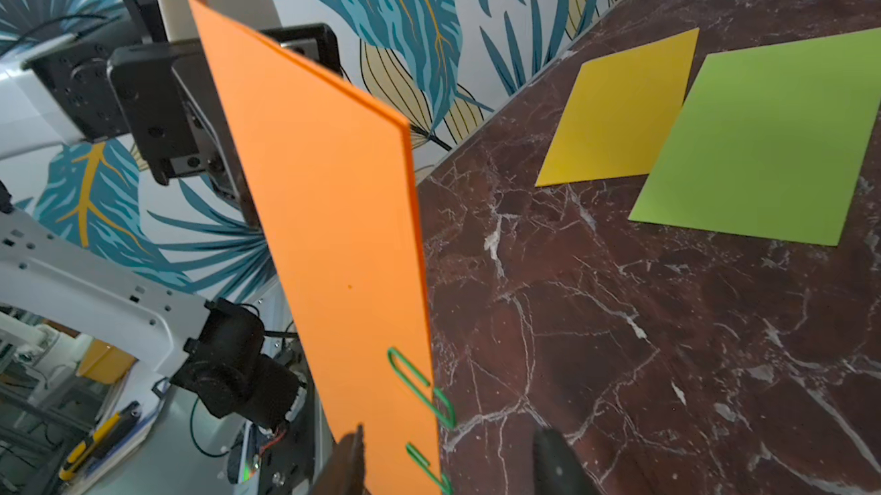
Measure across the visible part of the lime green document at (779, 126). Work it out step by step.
Physical size ≈ 15.7 cm
Edges: (686, 99), (865, 151)
Apparent size = sqrt((865 - 686)^2 + (151 - 99)^2) = 186 px
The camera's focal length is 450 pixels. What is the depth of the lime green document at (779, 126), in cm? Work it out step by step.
Depth = focal length * physical size / apparent size = 450 * 15.7 / 186 = 38.0 cm
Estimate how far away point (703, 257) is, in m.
0.347
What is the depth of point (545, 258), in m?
0.448
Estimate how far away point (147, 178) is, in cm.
69.6
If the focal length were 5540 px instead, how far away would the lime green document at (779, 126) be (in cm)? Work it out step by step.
Depth = focal length * physical size / apparent size = 5540 * 15.7 / 186 = 467.6 cm
